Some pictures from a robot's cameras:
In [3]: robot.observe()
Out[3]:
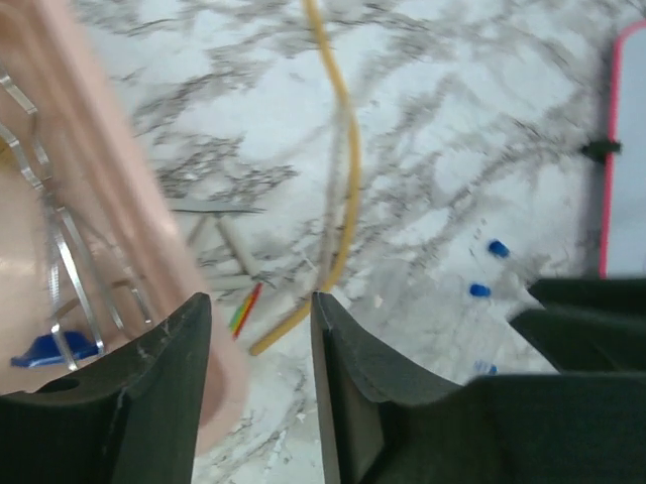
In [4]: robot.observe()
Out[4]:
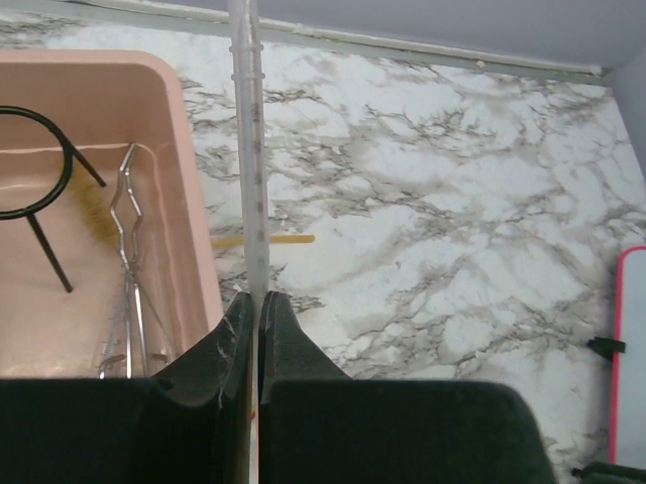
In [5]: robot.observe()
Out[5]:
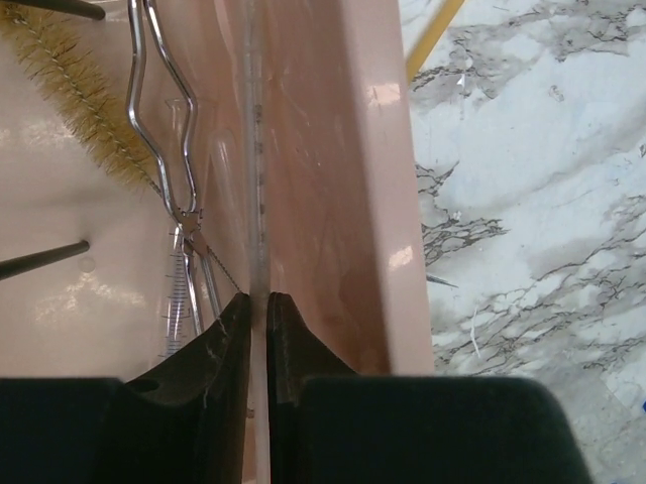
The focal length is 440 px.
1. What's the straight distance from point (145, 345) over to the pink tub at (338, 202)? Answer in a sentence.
The vector from point (145, 345) to the pink tub at (338, 202) has a length of 16.8 cm.
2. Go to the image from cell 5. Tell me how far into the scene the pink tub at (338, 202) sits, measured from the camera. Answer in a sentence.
The pink tub at (338, 202) appears at a camera distance of 10.9 cm.
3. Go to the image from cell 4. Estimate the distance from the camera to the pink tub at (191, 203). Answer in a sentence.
The pink tub at (191, 203) sits 28.4 cm from the camera.
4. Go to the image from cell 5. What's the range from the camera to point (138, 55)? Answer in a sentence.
In camera coordinates, point (138, 55) has a depth of 18.5 cm.
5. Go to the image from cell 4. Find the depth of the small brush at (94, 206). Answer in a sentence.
The distance between the lens and the small brush at (94, 206) is 36.8 cm.
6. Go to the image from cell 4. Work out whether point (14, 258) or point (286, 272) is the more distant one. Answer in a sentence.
Comparing point (14, 258) with point (286, 272), the object at greater depth is point (286, 272).
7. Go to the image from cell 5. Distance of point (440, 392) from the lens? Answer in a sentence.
Measured from the camera, point (440, 392) is 3.5 cm away.
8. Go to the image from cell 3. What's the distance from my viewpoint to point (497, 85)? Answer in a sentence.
Point (497, 85) sits 47.7 cm from the camera.
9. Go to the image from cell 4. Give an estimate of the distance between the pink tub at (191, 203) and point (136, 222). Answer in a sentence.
The straight-line distance between the pink tub at (191, 203) and point (136, 222) is 12.9 cm.
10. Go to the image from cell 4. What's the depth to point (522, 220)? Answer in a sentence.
The scene depth at point (522, 220) is 59.0 cm.
